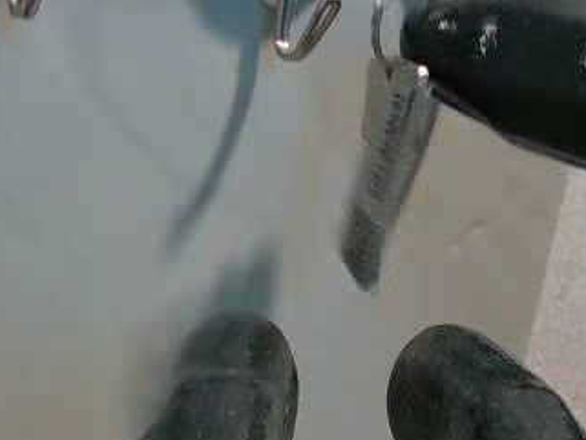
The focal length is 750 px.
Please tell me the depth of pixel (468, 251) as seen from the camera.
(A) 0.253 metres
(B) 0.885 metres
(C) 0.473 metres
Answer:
A
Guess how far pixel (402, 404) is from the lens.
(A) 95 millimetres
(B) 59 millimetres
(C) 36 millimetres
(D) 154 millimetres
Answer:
A
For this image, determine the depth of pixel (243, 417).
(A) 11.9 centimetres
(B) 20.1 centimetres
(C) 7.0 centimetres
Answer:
C
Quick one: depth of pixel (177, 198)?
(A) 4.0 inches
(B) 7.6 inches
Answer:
B
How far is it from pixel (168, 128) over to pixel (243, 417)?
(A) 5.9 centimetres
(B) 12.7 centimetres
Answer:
B
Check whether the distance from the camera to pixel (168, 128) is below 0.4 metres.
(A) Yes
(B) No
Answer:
A
